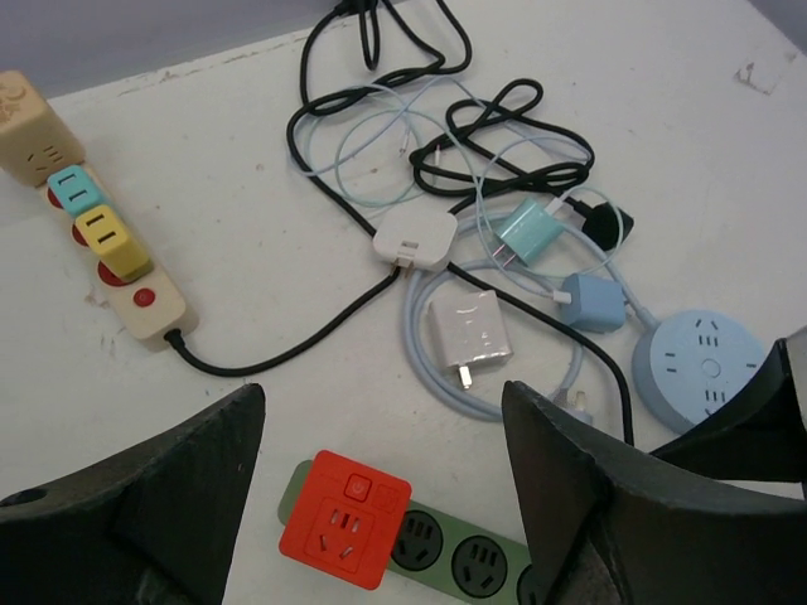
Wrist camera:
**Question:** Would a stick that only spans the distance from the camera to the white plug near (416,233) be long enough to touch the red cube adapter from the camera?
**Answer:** yes

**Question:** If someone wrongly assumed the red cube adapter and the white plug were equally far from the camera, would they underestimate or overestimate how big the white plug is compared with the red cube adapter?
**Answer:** underestimate

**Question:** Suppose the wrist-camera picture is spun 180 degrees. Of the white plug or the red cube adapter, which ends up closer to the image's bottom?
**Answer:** the white plug

